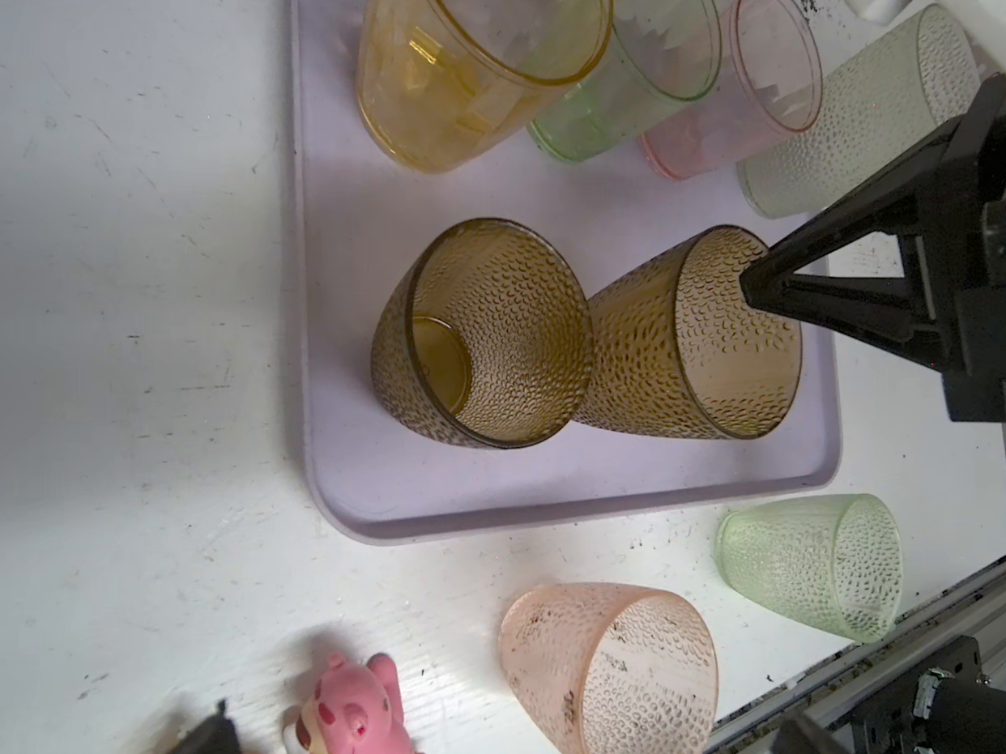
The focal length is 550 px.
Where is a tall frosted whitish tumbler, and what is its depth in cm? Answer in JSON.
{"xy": [908, 84], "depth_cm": 28.5}
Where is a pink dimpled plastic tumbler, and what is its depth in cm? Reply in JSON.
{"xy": [628, 709], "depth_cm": 25.2}
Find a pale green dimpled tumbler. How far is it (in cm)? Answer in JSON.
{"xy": [806, 553], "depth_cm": 28.6}
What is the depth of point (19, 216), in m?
0.185
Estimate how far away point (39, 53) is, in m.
0.190
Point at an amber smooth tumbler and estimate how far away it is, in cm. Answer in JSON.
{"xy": [449, 91], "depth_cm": 19.2}
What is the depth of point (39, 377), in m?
0.185
